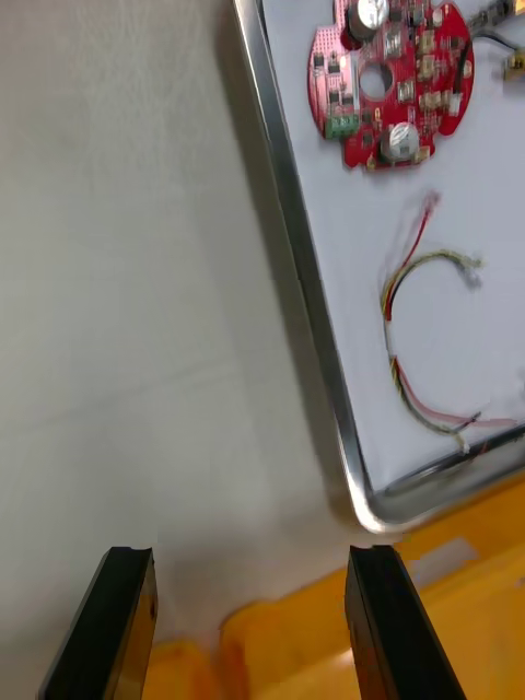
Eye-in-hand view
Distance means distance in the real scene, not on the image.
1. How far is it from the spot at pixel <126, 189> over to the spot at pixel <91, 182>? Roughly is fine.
17 millimetres
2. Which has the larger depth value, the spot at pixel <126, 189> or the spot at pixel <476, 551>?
the spot at pixel <476, 551>
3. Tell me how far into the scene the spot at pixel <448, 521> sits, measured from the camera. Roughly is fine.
315 millimetres
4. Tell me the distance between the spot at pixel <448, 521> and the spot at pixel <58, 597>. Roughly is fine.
269 millimetres
